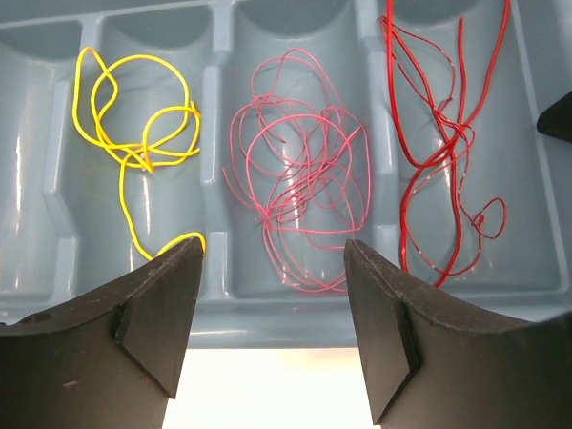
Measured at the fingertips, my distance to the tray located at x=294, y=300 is 119 millimetres.
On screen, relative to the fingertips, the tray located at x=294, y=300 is lower.
